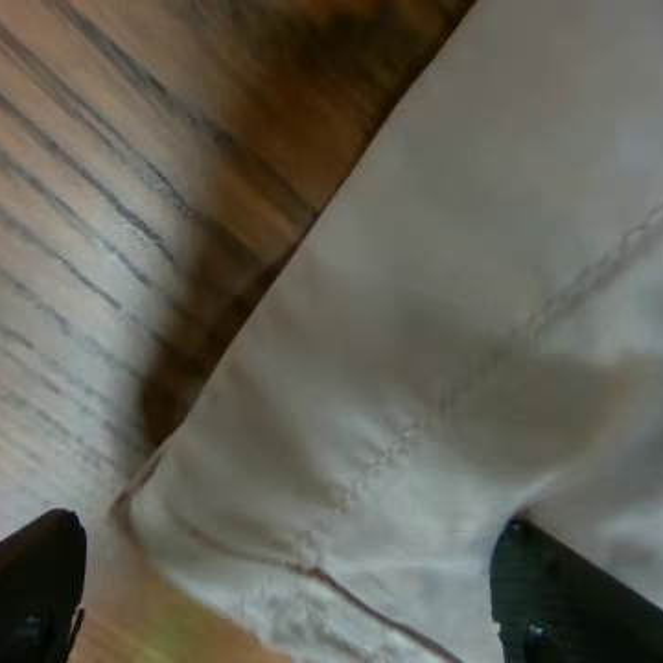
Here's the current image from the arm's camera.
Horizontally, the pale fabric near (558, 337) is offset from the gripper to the right.
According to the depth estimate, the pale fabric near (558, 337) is 78mm from the camera.
